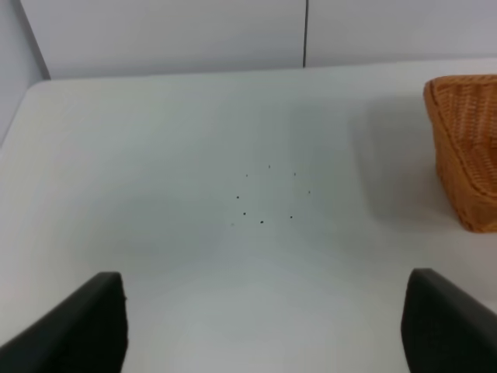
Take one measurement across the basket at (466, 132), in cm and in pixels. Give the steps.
Physical size ≈ 16.4 cm
Opposite edges: (460, 75), (460, 221)
Size in pixels = 221 − 75 = 146 px
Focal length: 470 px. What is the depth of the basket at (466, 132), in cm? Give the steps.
Depth = focal length × physical size ÷ size in pixels = 470 × 16.4 ÷ 146 = 52.8 cm
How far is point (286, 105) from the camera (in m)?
0.672
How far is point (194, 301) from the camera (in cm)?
46.3
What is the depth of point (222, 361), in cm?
42.0
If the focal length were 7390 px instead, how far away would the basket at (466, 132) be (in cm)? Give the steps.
Depth = focal length × physical size ÷ size in pixels = 7390 × 16.4 ÷ 146 = 830.1 cm
